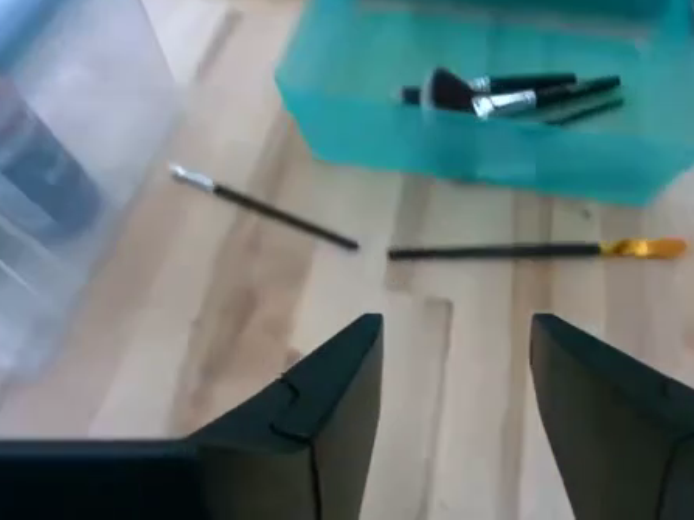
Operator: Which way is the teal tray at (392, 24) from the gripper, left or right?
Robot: Left.
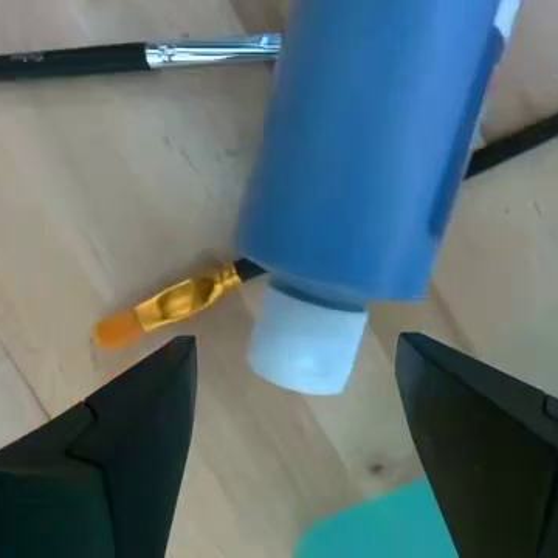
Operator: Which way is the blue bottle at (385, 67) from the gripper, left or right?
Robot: Right.
